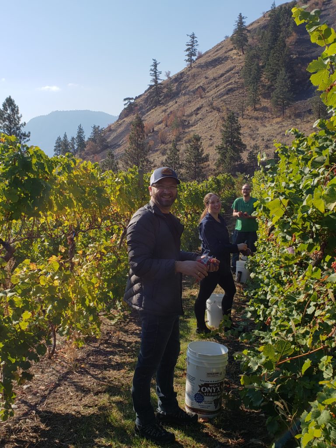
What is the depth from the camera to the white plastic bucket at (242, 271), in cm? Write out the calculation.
Edges: (243, 260), (241, 283)
Real size across the view ≈ 40.7 cm
Size in the image = sqrt((243 - 241)^2 + (283 - 260)^2) = 23 px
Focal length ≈ 350 px
Distance = focal length * real size / size in the image = 350 * 40.7 / 23 = 619.3 cm
